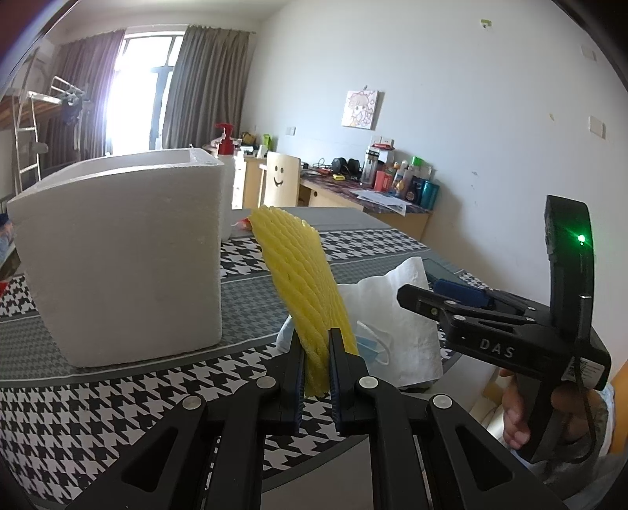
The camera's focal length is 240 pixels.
Tell me if pixel x=340, y=281 is beyond 2 feet from the camera.
Answer:
no
Please compute the straight-line distance between pixel x=340, y=281 and pixel x=260, y=124. Measure in feet. Reply in plain English.
Answer:
Roughly 9.8 feet.
Depth of pixel x=392, y=190 from the viewer in feet? Reply in plain English.
Answer:
Around 4.0 feet.
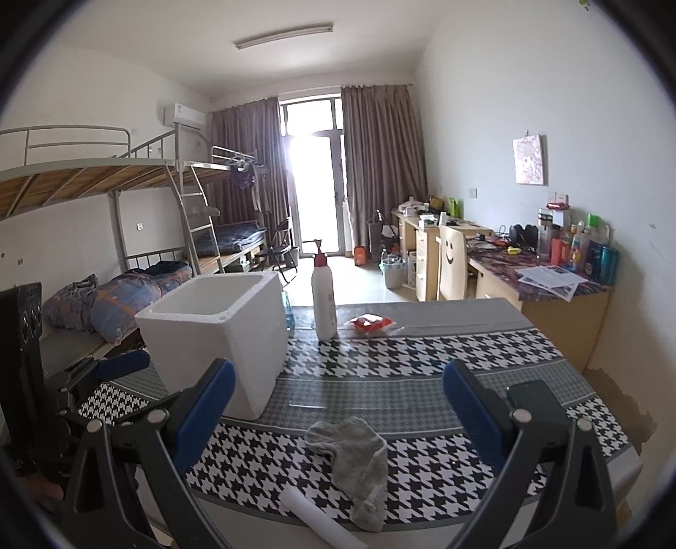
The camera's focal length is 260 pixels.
Tell me if pixel x=290, y=87 is beyond 4.6 feet from the camera.
Answer:
yes
Please compute the straight-line distance between pixel x=203, y=95 and pixel x=290, y=87. Measure in feet. Reply in plain English.
Answer:
Roughly 4.8 feet.
Depth of pixel x=345, y=273 from the viewer in feet? Reply in plain English.
Answer:
Around 10.7 feet.
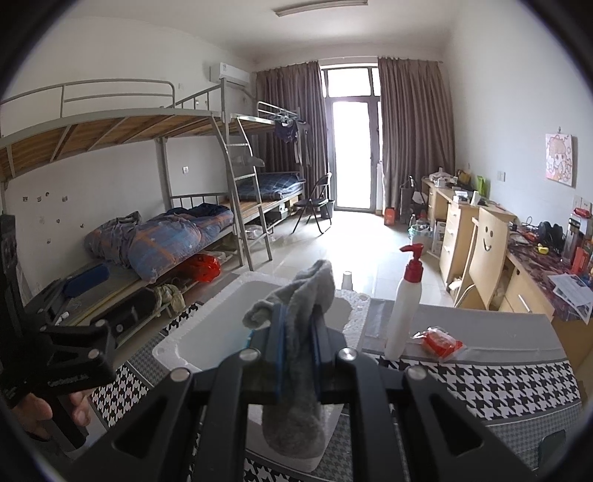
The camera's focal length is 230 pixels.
Tell me if pixel x=371, y=68 is beyond 4 feet from the camera.
Answer:
yes
Please compute the straight-line distance between pixel x=371, y=342 and pixel x=469, y=148. Measure in feet. Reply in plain English.
Answer:
Roughly 9.8 feet.
Depth of pixel x=357, y=335 from the viewer in feet? Reply in plain English.
Answer:
Around 0.6 feet.
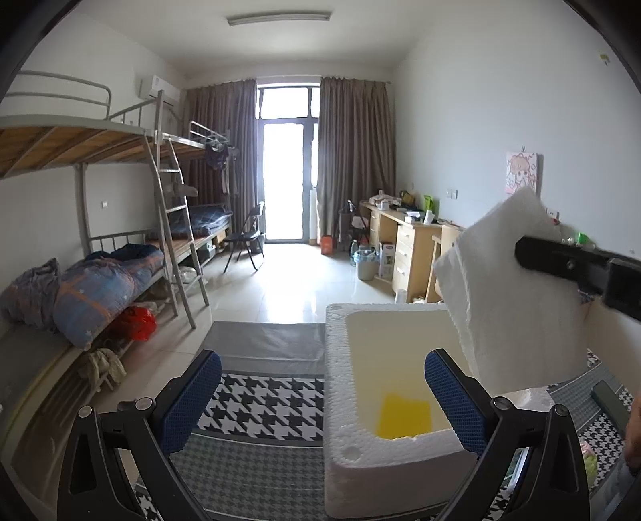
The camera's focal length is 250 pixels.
Tell me if pixel x=437, y=118 is beyond 10 feet from the camera.
Answer:
no
Please compute the straight-line distance between pixel x=346, y=279 and pixel x=328, y=115. Measure in feet. Reply in plain English.
Answer:
Roughly 8.1 feet.
Depth of pixel x=508, y=172 from the viewer in feet? Reply in plain English.
Answer:
Around 4.0 feet.
